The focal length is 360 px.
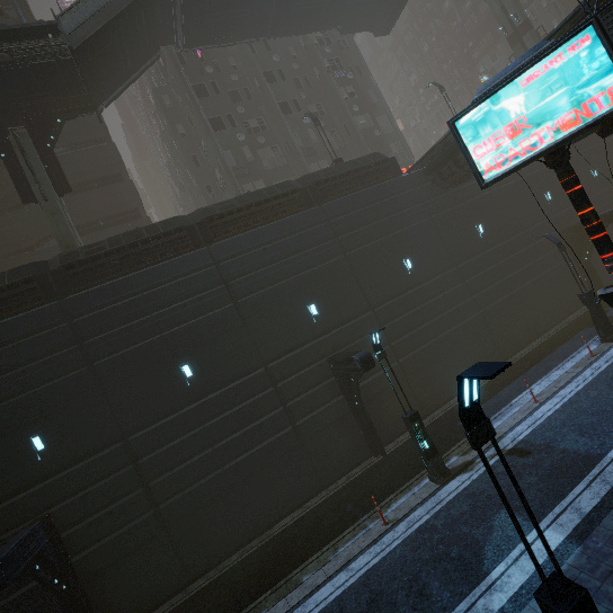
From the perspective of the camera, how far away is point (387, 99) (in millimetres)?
73882

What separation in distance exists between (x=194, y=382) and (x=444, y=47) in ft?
215

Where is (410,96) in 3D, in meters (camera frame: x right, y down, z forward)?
(20.57, -41.33, 68.07)

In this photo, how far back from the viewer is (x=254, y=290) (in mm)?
16570

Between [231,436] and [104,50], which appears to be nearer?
[231,436]

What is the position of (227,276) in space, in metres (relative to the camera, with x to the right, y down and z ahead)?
(-3.52, -1.37, 16.34)

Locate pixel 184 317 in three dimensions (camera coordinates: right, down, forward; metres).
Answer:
(-5.14, 0.42, 15.58)

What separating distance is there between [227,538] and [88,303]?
10798 mm

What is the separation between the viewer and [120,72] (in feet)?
68.6

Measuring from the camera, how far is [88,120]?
1033 inches

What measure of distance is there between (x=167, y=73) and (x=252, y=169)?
12484 millimetres

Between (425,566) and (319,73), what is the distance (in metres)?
35.7

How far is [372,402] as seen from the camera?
1743 centimetres

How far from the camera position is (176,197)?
45.4 m

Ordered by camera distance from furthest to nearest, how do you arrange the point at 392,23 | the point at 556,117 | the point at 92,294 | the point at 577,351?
1. the point at 392,23
2. the point at 577,351
3. the point at 92,294
4. the point at 556,117

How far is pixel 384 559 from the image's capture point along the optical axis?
10.4 metres

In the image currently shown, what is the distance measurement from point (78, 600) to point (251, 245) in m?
14.3

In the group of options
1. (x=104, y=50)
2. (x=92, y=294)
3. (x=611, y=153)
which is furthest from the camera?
(x=611, y=153)

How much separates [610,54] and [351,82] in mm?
31523

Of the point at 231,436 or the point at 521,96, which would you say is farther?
the point at 231,436

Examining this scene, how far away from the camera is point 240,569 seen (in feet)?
44.4

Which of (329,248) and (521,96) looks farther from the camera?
(329,248)

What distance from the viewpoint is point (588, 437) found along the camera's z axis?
10797 mm
